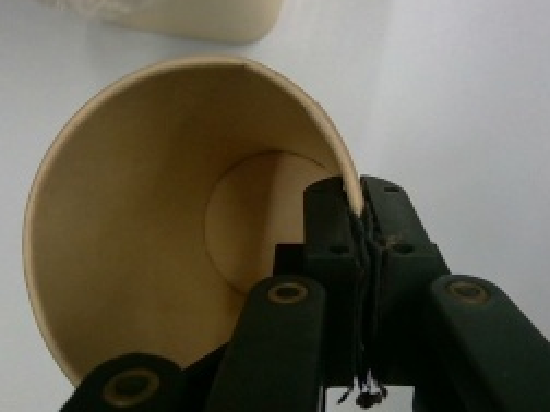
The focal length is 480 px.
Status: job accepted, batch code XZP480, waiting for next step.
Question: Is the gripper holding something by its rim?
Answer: Yes, a cup

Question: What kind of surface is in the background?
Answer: A plain, pale surface

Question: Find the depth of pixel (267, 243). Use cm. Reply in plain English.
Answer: The distance between the lens and pixel (267, 243) is 17.7 centimeters.

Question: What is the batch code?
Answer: XZP480

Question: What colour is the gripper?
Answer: Black

